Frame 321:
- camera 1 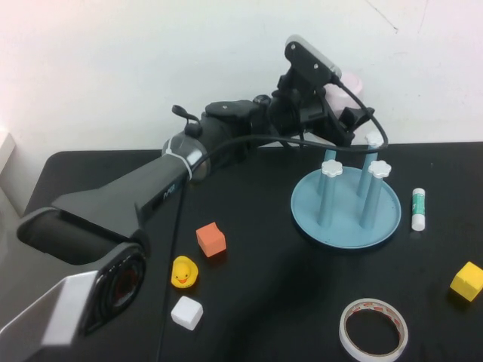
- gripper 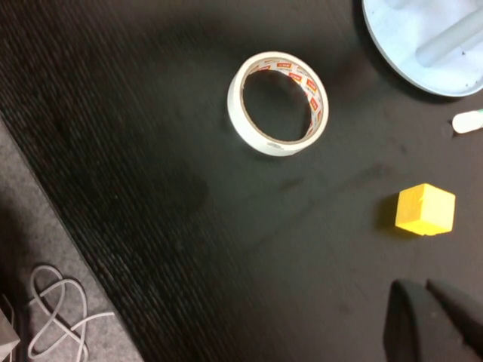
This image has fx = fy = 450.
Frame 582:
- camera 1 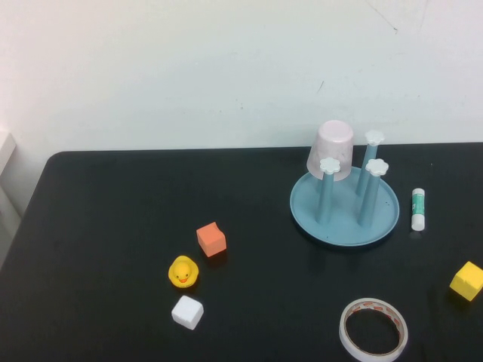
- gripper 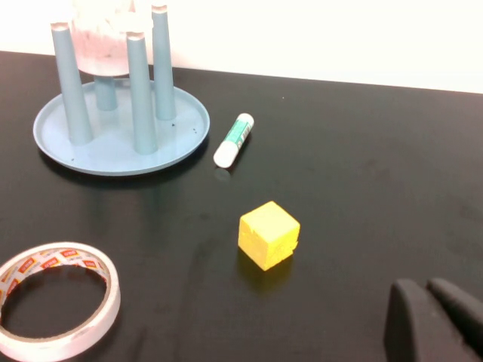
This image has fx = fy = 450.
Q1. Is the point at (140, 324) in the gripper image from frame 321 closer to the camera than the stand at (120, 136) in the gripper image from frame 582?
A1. yep

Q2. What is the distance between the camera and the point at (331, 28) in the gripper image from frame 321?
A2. roughly 46.3 cm

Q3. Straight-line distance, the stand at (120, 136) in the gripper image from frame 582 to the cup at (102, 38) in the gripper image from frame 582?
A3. roughly 10.6 cm

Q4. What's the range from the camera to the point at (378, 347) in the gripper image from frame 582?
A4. roughly 33.4 cm

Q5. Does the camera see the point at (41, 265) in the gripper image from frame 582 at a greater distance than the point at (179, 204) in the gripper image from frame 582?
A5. nope

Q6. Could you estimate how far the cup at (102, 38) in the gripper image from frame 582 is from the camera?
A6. roughly 45.5 cm

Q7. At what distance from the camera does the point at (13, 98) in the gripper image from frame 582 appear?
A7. roughly 55.4 cm

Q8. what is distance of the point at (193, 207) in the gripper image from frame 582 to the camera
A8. roughly 43.0 cm

